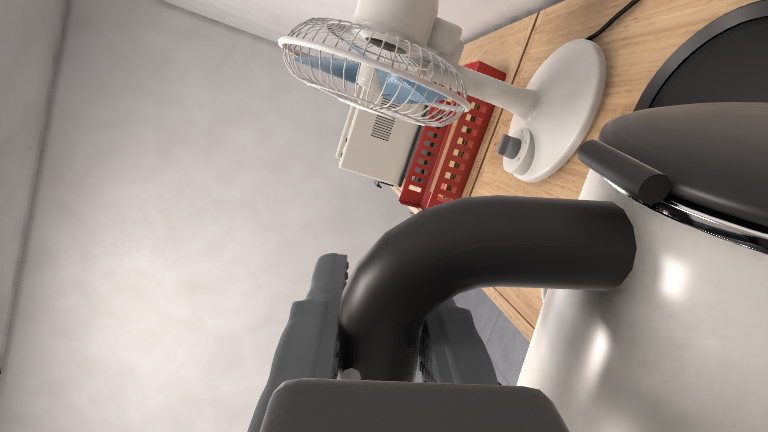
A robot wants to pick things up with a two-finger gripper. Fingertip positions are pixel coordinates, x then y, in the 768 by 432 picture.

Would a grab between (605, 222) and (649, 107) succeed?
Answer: No

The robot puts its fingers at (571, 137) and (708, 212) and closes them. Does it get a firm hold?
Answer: Yes

